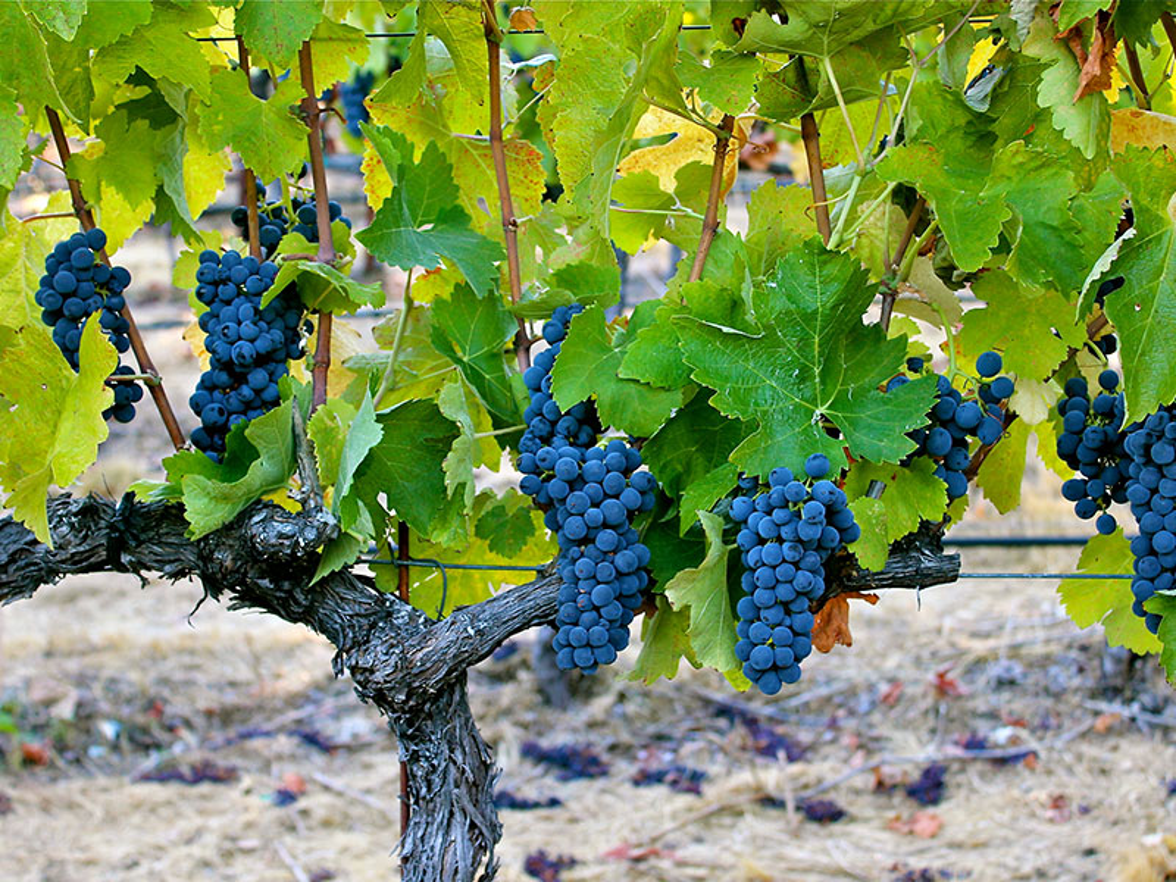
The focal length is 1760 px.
Query: Check whether the distance from the camera to the grape bunch seen at (585, 515) is below 50 inches.
Result: Yes
Query: i need the depth for pixel (1173, 585)
Report lengths in inches. Tell me briefly.
Result: Pixel (1173, 585) sits 39.9 inches from the camera.
Query: Please estimate how far the vine stem seen at (322, 216) lies from the brown dried leaf on vine seen at (1094, 56). Report lengths in inches. Answer in a sentence.
Result: Taking depth into account, the vine stem seen at (322, 216) and the brown dried leaf on vine seen at (1094, 56) are 19.5 inches apart.
Query: Report the depth value at the vine stem seen at (322, 216). Report lengths in inches. Answer in a sentence.
Result: From the viewpoint of this photo, the vine stem seen at (322, 216) is 45.5 inches away.
Query: Find the distance between the brown dried leaf on vine seen at (1094, 56) and the camera. Report lengths in inches. Answer in a sentence.
Result: The brown dried leaf on vine seen at (1094, 56) has a depth from the camera of 38.6 inches.
Query: Is distance camera to the grape leaf seen at (809, 368) smaller than 80 inches?
Result: Yes
